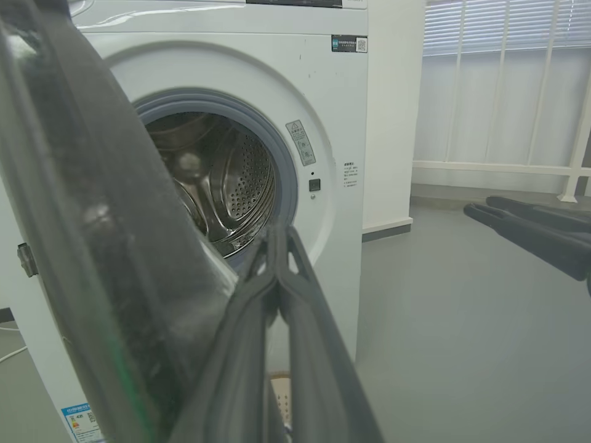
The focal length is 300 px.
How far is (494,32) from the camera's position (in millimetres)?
1491

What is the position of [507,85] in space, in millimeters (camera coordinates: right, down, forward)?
(1136, -731, 1567)

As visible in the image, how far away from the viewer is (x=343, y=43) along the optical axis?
1.550ft

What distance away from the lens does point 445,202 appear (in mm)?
1783

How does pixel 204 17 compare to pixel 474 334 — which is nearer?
pixel 204 17

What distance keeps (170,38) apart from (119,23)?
0.211ft

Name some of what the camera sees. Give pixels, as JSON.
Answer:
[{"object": "door", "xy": [84, 216]}]

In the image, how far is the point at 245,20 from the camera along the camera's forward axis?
41.8 centimetres

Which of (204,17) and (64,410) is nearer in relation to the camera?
(204,17)

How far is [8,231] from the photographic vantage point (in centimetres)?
39.2

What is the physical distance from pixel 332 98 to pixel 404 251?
967mm

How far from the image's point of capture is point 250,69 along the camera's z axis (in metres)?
0.450

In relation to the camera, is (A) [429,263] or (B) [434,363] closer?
(B) [434,363]

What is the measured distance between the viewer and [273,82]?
1.534 feet

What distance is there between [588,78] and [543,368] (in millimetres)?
1510

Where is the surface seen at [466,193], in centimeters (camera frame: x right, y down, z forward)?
(101.2, -16.6, 178.3)

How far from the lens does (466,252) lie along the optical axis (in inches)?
50.17

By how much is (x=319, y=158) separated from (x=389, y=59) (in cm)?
86.7
